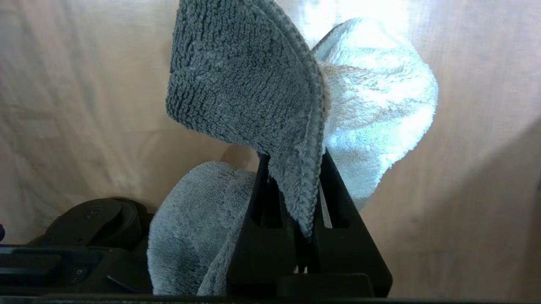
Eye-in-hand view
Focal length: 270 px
The spot at (408, 279) appears at a camera distance of 0.628 m.
From the look of it, the spot at (457, 231) is 0.571 m from the camera.
In this photo, of the spot at (486, 168) and the spot at (127, 31), the more distant one is the spot at (486, 168).
